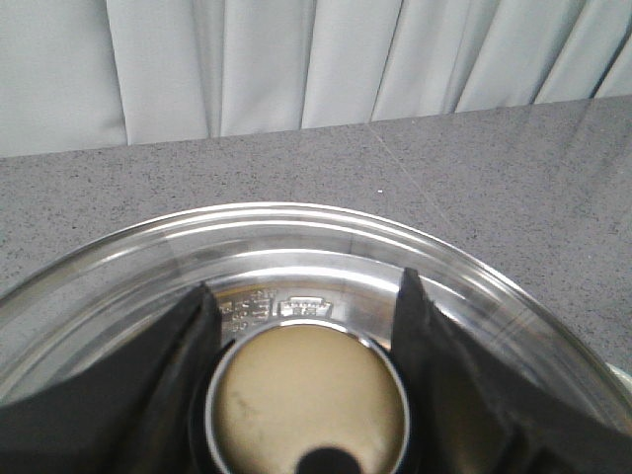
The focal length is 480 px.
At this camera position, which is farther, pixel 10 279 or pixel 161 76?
pixel 161 76

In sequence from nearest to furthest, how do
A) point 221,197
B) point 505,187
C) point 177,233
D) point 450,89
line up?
point 177,233, point 221,197, point 505,187, point 450,89

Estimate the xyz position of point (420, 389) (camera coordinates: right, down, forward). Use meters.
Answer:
(0.022, 0.037, 0.103)

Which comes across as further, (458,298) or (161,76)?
(161,76)

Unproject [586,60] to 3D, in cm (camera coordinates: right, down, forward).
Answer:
(36.9, -21.2, 67.0)

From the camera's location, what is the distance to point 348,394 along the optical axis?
0.310 ft

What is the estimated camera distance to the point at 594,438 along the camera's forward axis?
0.217 feet

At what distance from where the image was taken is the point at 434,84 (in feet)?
1.970

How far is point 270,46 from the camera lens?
19.07 inches

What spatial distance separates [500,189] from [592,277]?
0.131 meters

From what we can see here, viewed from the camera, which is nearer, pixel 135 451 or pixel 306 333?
pixel 135 451

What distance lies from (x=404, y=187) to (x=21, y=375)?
407mm

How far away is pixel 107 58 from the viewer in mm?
429

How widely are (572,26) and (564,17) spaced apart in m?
0.027

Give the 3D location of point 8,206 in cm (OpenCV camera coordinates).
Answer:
(-25.7, -0.7, 40.8)

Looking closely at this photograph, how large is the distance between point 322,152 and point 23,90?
0.935ft

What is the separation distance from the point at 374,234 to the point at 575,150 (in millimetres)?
518

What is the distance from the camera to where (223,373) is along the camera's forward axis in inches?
3.86

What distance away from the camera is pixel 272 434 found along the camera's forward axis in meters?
0.088

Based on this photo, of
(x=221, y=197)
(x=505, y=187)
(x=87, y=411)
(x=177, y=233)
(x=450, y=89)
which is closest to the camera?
(x=87, y=411)

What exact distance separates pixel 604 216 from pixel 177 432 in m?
0.535

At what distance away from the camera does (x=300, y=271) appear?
196mm

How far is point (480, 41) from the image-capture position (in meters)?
0.583
